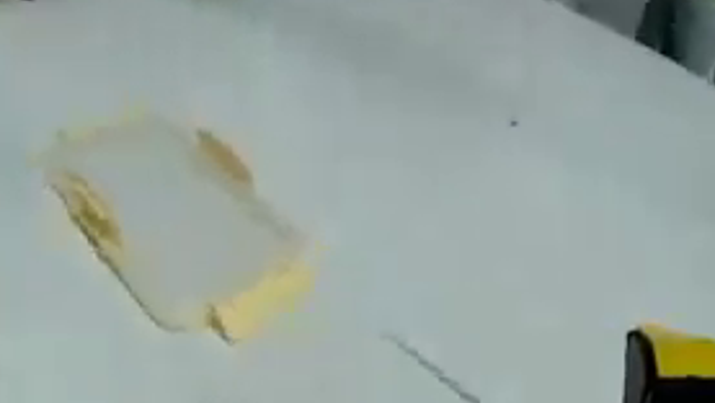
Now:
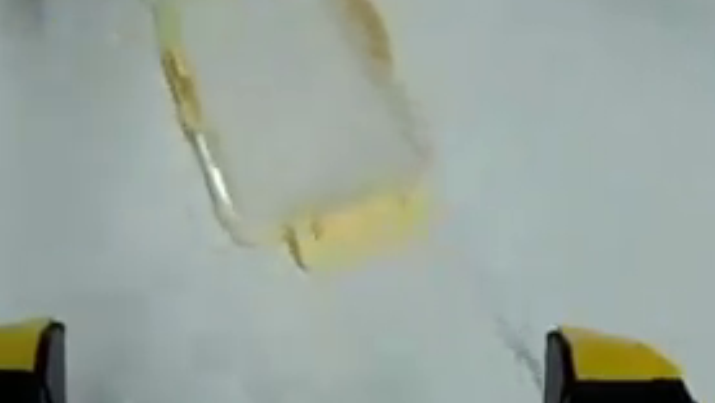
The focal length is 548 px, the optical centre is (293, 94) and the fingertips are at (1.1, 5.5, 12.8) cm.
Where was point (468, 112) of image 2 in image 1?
[322, 208]
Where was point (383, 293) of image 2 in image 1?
[298, 344]
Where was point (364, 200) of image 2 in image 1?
[259, 281]
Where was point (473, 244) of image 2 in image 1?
[358, 297]
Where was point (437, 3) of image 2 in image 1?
[276, 138]
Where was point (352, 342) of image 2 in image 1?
[285, 382]
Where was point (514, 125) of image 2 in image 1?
[362, 210]
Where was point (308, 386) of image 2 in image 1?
out of view
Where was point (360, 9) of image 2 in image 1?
[218, 151]
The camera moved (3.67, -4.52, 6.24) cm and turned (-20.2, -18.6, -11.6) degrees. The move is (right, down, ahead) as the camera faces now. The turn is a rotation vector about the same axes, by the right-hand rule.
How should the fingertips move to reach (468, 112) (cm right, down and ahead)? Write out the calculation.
Match in image 1: (322, 208)
Lens distortion: small
Corrected for the turn = (322, 208) rotated by (20.2, 18.6, 11.6) degrees = (504, 36)
Shift in y = 36 - 112 = -76 px
Pixels from centre = 36 - 94 = -58 px
Depth = (focal length · move down - pixels from centre · move ahead) / shift = (548 · (-4.52) - (-58) · 6.24) / (-76) = (-2476.96 - (-361.92)) / (-76) = -2115.04 / (-76) = 27.8 cm
Right of the camera ≈ 9.2 cm
Down from the camera ≈ 1.0 cm
From the fingertips = (right, down, depth) - fingertips = (9.2, 1.0, 27.8) - (1.1, 5.5, 12.8) = (8.1, -4.5, 15.0) cm
If I closed now, would that point be between the fingertips? no
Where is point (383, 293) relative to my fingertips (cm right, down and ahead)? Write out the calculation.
Match in image 1: (298, 344)
Lens distortion: large, but it mostly cancels out here
Corrected for the turn = (298, 344) rotated by (20.2, 18.6, 11.6) degrees = (444, 155)
Shift in y = 155 - 293 = -138 px
Pixels from centre = 155 - 94 = 61 px
Depth = (focal length · move down - pixels from centre · move ahead) / shift = (548 · (-4.52) - 61 · 6.24) / (-138) = (-2476.96 - 380.64) / (-138) = -2857.6 / (-138) = 20.7 cm
Right of the camera ≈ 3.6 cm
Down from the camera ≈ 8.0 cm
From the fingertips = (right, down, depth) - fingertips = (3.6, 8.0, 20.7) - (1.1, 5.5, 12.8) = (2.5, 2.5, 7.9) cm
If I closed now, would that point be between the fingertips? no
